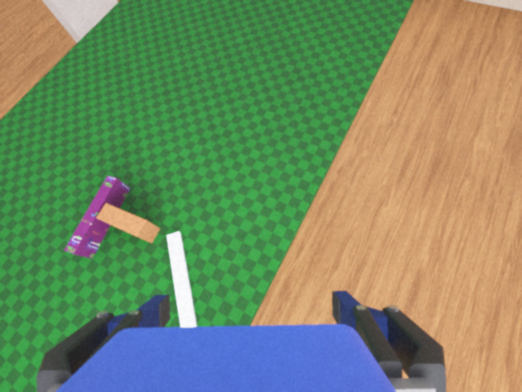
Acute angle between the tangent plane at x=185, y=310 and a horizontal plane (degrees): 0°
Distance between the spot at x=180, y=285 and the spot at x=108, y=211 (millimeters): 147 mm
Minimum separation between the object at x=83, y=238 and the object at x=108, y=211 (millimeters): 7 mm
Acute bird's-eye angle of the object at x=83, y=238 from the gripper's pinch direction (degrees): 70°
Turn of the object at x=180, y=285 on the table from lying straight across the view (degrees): 74°
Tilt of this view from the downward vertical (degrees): 24°
